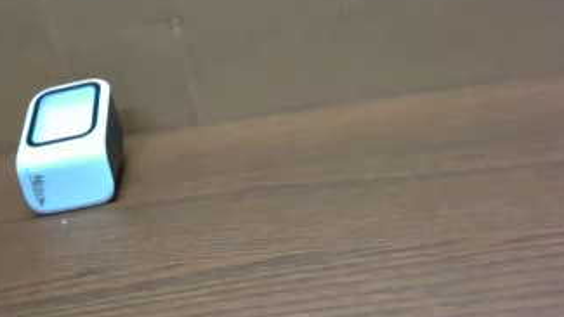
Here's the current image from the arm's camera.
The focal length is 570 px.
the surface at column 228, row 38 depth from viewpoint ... 60 centimeters
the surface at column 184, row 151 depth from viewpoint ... 59 centimeters
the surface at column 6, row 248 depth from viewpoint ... 48 centimeters
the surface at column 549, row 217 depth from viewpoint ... 40 centimeters
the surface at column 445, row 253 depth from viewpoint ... 39 centimeters
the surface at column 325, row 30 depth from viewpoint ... 59 centimeters
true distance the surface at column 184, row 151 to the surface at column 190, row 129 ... 6 centimeters
